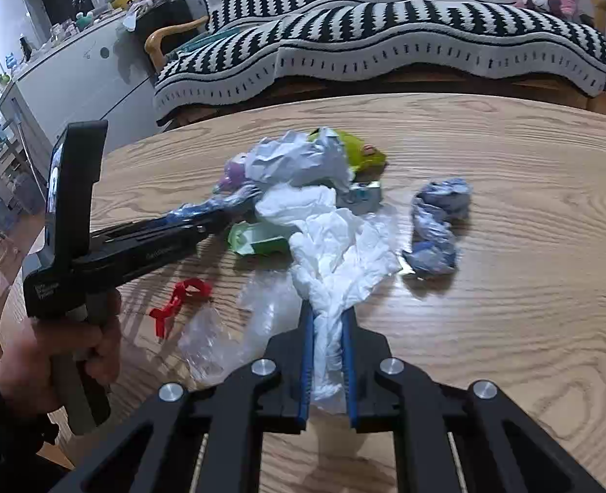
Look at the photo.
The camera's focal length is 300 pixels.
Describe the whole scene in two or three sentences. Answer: A pile of crumpled wrappers, tissue and clear plastic lies on a light wood-grain table, with a small red item beside it. A black gripper reaches in from the bottom edge around a white tissue, while a hand on the left holds another black gripper-like tool with its tip at the pile. Behind the table is a seat draped with a black-and-white patterned cover, with a cluttered white surface at the upper left.
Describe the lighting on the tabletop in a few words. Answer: Soft light with a pale sheen
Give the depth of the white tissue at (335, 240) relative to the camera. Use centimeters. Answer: 12.7
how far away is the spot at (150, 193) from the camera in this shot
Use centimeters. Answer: 38.3
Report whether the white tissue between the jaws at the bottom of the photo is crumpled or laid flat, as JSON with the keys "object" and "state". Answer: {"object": "white tissue", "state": "crumpled"}
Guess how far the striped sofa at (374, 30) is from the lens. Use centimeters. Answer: 64.6
